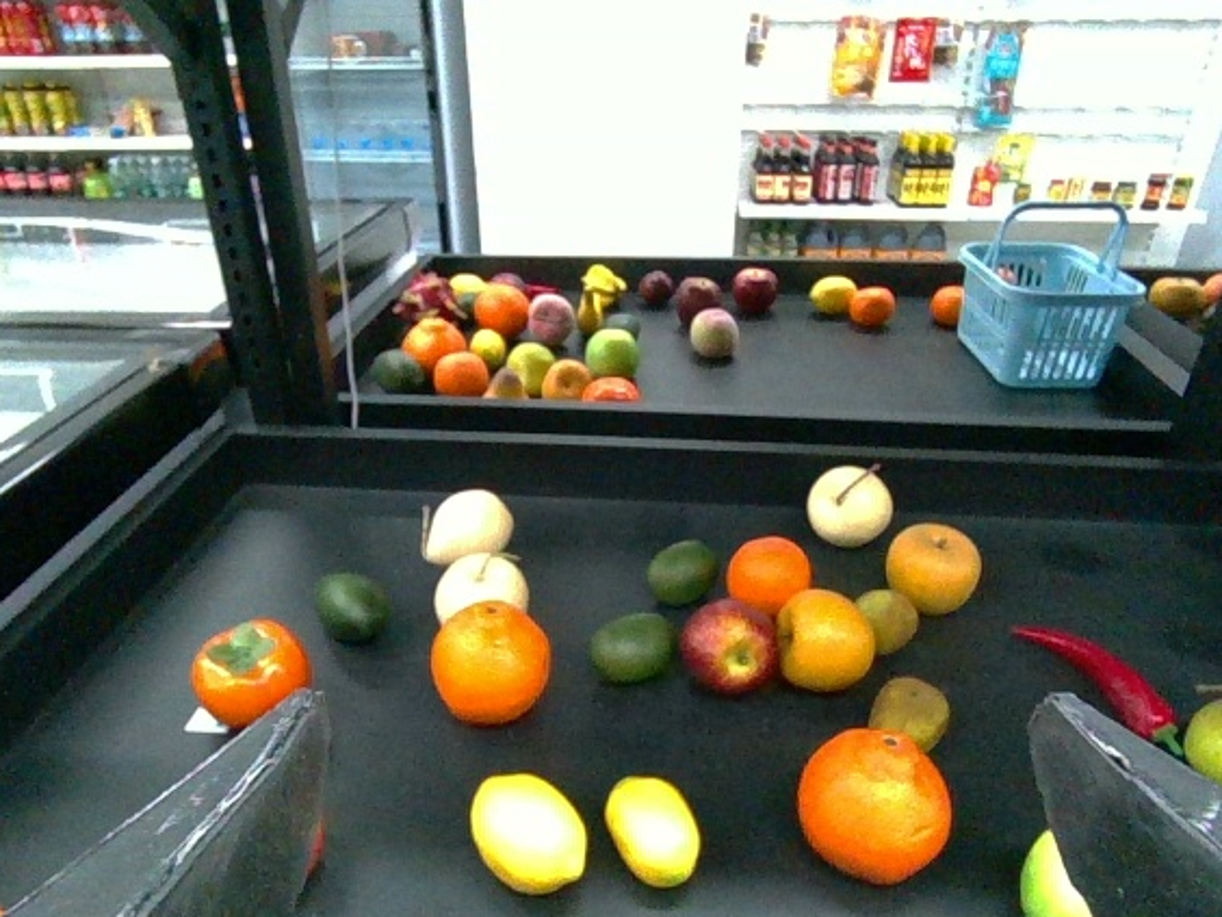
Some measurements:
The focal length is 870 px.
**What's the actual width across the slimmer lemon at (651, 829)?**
2.3 inches

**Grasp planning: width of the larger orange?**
3.9 inches

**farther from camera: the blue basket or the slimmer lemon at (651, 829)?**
the blue basket

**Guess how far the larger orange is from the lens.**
21.8 inches

